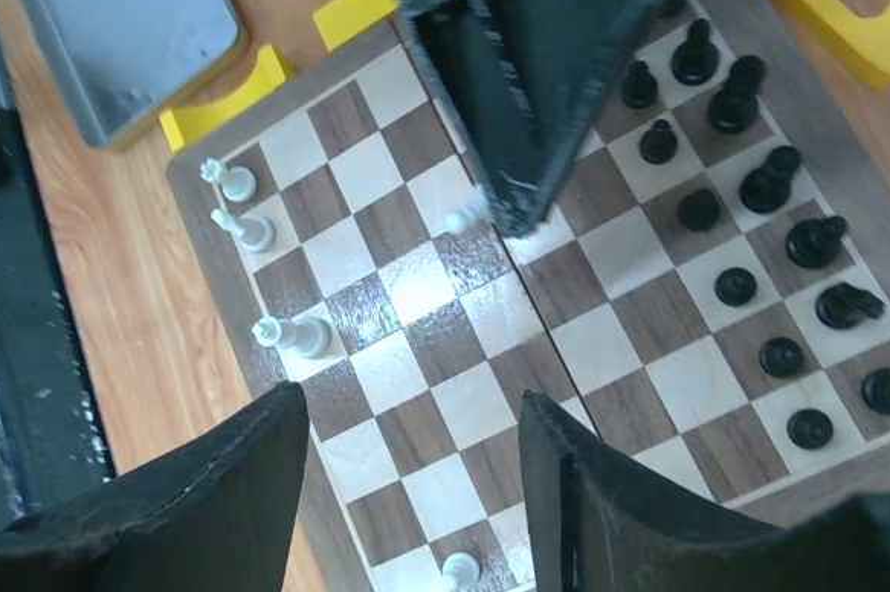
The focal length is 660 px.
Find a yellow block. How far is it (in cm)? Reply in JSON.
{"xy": [188, 121], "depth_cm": 35.7}
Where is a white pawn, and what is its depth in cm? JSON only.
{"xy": [301, 334], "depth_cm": 30.1}
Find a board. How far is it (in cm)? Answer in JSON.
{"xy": [574, 315], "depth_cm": 28.1}
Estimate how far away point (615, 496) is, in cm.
8.3
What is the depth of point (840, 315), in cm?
24.2
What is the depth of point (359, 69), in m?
0.32
